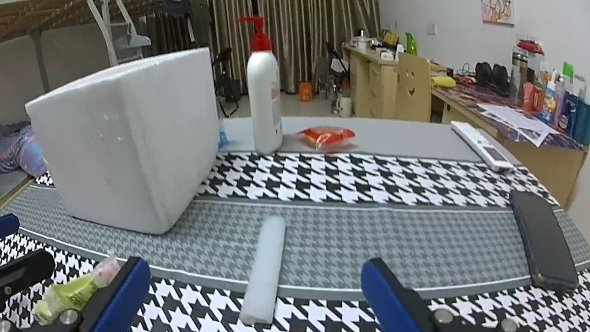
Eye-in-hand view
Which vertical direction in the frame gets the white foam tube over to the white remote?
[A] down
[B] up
[B]
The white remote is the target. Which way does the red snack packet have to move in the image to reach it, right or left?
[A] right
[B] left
[A]
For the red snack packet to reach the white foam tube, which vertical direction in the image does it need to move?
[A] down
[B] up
[A]
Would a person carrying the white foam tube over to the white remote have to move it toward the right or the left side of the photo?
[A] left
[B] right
[B]
